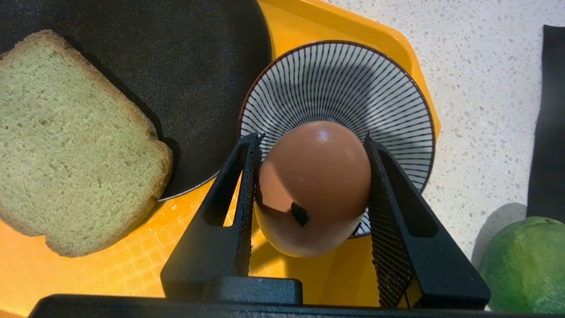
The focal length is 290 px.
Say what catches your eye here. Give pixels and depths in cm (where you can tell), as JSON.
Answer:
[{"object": "small pinkish-brown egg", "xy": [314, 187]}, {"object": "blue-and-white striped bowl", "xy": [340, 84], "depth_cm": 16.8}]

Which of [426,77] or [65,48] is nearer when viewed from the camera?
[65,48]

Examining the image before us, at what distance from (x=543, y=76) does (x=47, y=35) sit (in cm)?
39.1

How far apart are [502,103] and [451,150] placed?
67 millimetres

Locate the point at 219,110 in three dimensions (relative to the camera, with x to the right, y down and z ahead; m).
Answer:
(-0.045, -0.034, 0.197)

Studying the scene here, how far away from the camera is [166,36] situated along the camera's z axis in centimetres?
19.9

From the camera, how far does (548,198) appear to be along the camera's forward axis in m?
0.243

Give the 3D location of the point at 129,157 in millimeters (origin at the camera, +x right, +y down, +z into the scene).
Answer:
(-94, -1, 174)

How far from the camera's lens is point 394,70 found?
155 millimetres

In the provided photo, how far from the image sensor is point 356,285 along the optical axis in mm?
177

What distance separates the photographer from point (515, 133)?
24.7cm

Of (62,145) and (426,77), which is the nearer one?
(62,145)

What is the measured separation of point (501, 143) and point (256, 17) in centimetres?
22.9

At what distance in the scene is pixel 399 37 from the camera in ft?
0.737

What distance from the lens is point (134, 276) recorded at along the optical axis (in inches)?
7.90

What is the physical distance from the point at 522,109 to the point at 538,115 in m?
0.016

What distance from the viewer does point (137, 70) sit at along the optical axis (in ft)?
0.644

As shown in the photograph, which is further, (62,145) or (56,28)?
(56,28)
